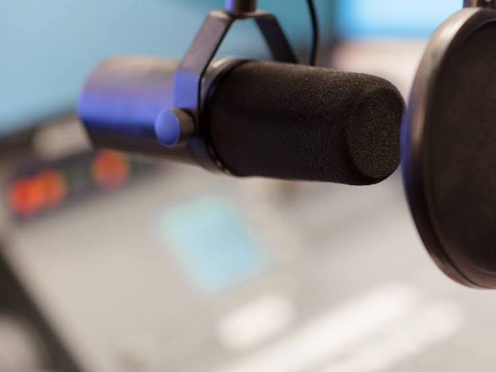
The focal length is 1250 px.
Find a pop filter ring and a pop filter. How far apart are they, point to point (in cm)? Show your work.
Pop filter ring: at (420, 139), depth ≈ 58.0 cm
Pop filter: at (489, 147), depth ≈ 62.5 cm
Gap across the image ≈ 3.9 cm
Depth gap = 62.5 − 58.0 = 4.5 cm
Total distance = √(gap across the image² + depth gap²) = √(3.9² + 4.5²) = 6.0 cm
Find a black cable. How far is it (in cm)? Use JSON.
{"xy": [312, 17], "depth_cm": 82.0}
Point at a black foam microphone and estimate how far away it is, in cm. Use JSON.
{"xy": [251, 119], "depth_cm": 73.9}
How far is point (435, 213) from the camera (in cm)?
59.0
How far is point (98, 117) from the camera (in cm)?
82.8
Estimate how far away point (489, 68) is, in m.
0.63
